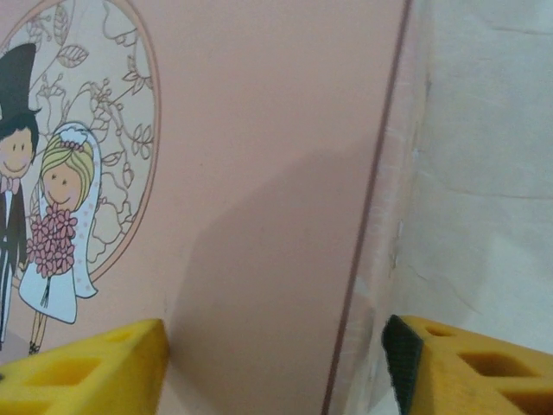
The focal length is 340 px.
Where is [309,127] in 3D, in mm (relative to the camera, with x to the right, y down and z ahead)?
(9, -20, 86)

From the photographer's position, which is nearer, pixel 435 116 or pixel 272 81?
pixel 272 81

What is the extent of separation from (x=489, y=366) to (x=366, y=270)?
0.032 metres

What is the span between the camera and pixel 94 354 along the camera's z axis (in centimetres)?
7.2

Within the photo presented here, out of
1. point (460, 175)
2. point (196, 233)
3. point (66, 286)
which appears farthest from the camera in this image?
point (460, 175)

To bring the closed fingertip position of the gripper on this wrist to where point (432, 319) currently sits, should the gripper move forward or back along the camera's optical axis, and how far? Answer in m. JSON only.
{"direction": "forward", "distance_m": 0.050}

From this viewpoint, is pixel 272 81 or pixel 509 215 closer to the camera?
pixel 272 81

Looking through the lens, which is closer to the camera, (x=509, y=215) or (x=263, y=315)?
(x=263, y=315)

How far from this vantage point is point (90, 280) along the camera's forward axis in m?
0.112

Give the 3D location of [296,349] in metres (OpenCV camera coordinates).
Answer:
(0.006, 0.035, 0.084)

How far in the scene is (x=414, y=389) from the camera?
80 mm

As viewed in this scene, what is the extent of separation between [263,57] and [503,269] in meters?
0.122

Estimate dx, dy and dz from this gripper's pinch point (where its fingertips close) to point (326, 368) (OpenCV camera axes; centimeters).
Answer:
(1.1, 0.3, -1.2)

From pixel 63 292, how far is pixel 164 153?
64 millimetres

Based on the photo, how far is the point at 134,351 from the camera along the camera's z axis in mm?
75

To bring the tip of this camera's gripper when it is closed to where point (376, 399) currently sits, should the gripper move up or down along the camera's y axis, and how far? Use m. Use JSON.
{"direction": "down", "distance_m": 0.050}

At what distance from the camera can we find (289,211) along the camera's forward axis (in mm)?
86

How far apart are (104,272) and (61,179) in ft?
0.122

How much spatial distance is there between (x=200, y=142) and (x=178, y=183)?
1.3cm

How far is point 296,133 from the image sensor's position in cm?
8.7

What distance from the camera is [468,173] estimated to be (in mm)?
142

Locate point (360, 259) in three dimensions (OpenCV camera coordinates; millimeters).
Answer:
(21, 12, 79)

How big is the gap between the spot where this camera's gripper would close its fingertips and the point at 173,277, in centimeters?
3.5

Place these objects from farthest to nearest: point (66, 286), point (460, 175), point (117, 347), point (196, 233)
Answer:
1. point (460, 175)
2. point (66, 286)
3. point (196, 233)
4. point (117, 347)

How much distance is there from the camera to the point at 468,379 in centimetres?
6.0

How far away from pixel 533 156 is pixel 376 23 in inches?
3.79

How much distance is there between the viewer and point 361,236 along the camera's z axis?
79mm
